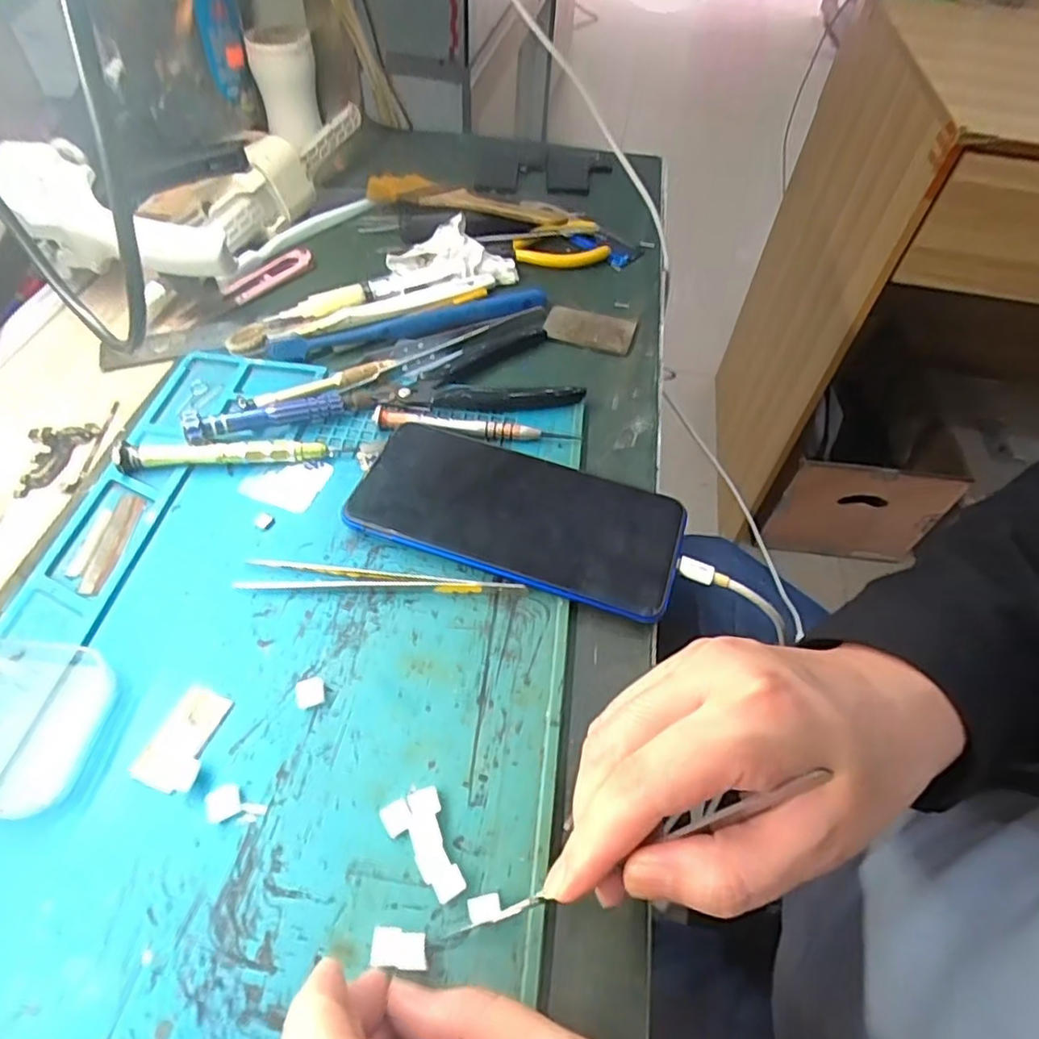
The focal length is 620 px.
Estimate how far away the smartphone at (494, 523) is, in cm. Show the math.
Opposite edges: (367, 472), (676, 569)
Real size parallel to the image plane ≈ 16.4 cm
Apparent size = √((676 - 367)² + (569 - 472)²) = 324 px
Distance from the camera = focal length × real size / apparent size = 620 × 16.4 / 324 = 31.4 cm
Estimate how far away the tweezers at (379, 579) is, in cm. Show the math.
Opposite edges: (235, 581), (525, 587)
Real size parallel to the image plane ≈ 13.7 cm
Apparent size = √((525 - 235)² + (587 - 581)²) = 290 px
Distance from the camera = focal length × real size / apparent size = 620 × 13.7 / 290 = 29.3 cm
